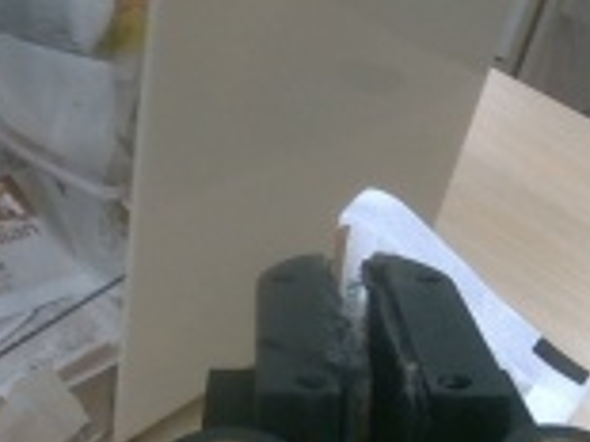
**what is distance of the spot at pixel (279, 24) to the camera**
18.7 centimeters

**For this image, determine the depth of the spot at pixel (218, 272).**
22.3 centimeters

**How much extra distance from the camera does the spot at pixel (43, 207) have compared with the spot at pixel (55, 66)?**
7.4 centimeters

**From the camera, how far is the spot at pixel (142, 131)?**
17.3 centimeters

**Can you measure the spot at pixel (142, 131) to the spot at pixel (43, 207)?**
8.5 centimeters

